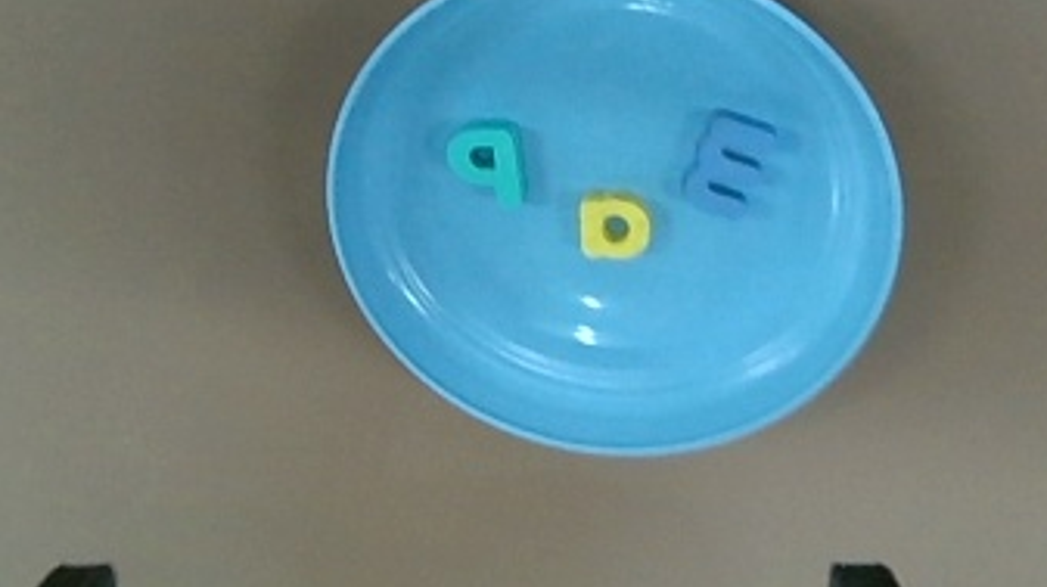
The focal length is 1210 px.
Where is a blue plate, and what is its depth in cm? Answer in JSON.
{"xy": [616, 191], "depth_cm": 43.0}
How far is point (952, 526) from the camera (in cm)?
48.4
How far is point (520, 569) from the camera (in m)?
0.519
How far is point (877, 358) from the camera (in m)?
0.454
